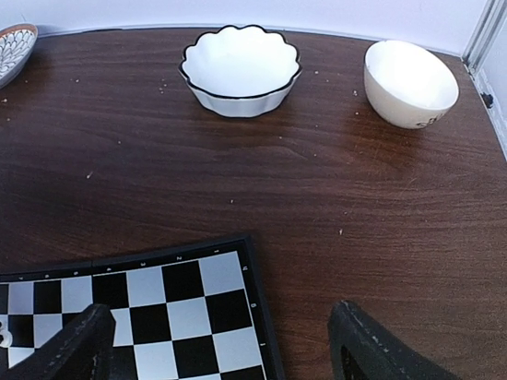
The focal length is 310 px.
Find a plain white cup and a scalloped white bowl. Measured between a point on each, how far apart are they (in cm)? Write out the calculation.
Plain white cup: at (411, 89), depth ≈ 33.6 cm
Scalloped white bowl: at (240, 71), depth ≈ 38.8 cm
Offset across the image ≈ 21.7 cm
Depth offset = 38.8 − 33.6 = 5.2 cm
Straight-line distance = √(offset across the image² + depth offset²) = √(21.7² + 5.2²) = 22.3 cm
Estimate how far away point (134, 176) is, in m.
0.321
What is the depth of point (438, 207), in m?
0.267
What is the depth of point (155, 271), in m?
0.246
